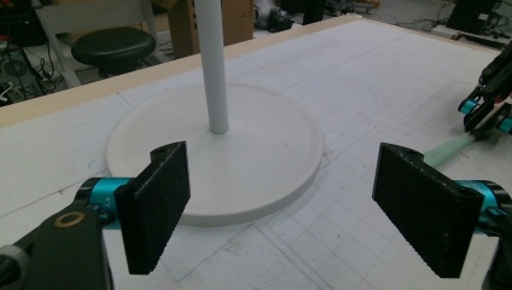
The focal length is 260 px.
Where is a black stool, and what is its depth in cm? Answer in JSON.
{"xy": [112, 50], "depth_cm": 95.9}
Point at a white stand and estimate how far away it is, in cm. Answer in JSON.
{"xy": [255, 161], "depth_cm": 23.1}
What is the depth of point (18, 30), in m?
1.828
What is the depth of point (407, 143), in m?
0.282
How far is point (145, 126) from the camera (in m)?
0.265
